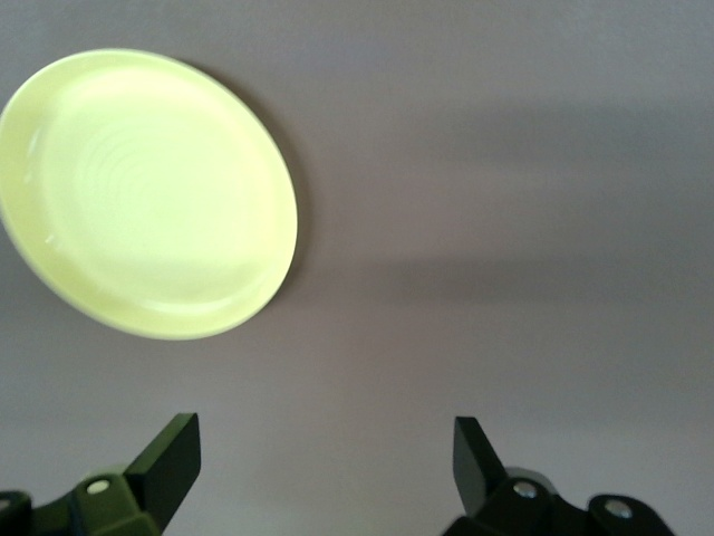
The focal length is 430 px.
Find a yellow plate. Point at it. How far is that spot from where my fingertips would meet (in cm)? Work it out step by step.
Where the fingertips would meet: pixel (331, 427), depth ≈ 16.4 cm
Yellow plate: pixel (147, 198), depth ≈ 27.6 cm
Ahead = object depth - fingertip depth = 27.6 - 16.4 = 11.2 cm
Right of the fingertips ≈ -12.6 cm
Down from the fingertips ≈ -10.6 cm
Straight-line distance = √(ahead² + right² + down²) = √(11.2² + (-12.6)² + (-10.6)²) = 19.9 cm
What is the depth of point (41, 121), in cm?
25.3
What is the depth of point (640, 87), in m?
0.25
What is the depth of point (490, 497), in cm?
10.3
